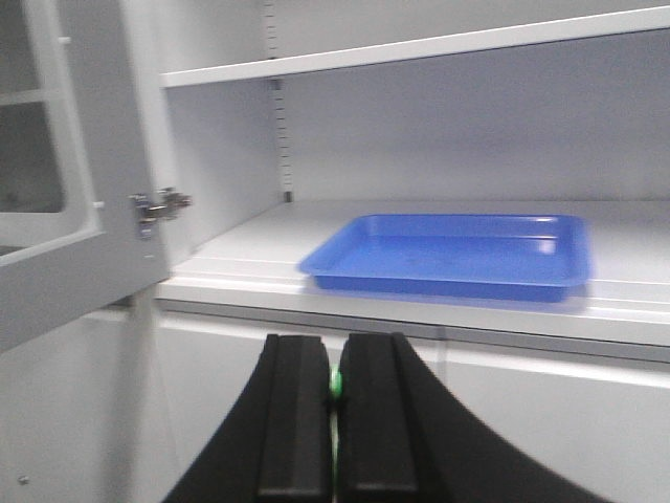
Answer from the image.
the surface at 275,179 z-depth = 109.0 centimeters
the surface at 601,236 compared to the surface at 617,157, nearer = the surface at 601,236
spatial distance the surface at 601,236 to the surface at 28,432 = 103.1 centimeters
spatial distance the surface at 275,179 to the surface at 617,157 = 63.1 centimeters
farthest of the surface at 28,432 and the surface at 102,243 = the surface at 28,432
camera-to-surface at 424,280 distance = 55.2 centimeters
